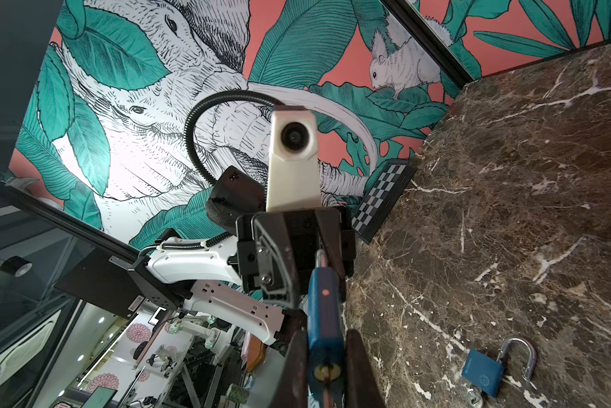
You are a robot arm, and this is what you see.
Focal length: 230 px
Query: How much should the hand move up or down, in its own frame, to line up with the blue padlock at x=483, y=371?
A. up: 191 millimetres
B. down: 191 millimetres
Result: B.
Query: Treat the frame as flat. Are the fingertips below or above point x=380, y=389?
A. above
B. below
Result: A.
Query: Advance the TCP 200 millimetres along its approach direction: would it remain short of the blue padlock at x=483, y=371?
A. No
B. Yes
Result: A.
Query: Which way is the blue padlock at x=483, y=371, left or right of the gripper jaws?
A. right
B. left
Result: A.
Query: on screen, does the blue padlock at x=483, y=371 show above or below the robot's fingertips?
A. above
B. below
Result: B.
